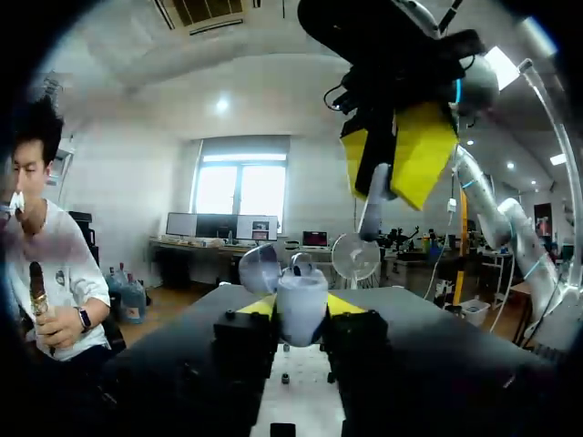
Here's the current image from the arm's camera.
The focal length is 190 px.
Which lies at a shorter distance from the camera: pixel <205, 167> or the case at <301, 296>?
case at <301, 296>

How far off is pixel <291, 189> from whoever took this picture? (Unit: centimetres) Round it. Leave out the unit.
291

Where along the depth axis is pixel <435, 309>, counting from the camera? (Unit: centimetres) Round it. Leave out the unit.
38

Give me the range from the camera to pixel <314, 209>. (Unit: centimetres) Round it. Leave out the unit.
288

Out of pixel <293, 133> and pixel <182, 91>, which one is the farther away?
pixel <293, 133>

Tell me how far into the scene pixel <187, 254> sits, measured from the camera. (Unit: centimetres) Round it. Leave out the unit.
273

